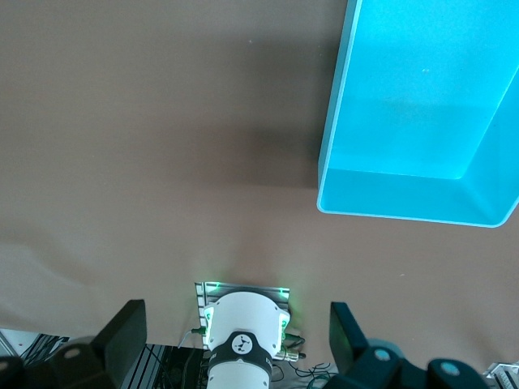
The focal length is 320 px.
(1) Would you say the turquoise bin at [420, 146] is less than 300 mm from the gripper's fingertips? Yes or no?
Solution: No.
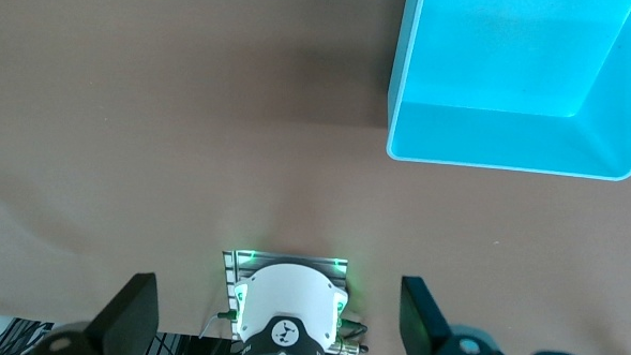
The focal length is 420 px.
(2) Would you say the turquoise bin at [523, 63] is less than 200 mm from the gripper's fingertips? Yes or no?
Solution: No.
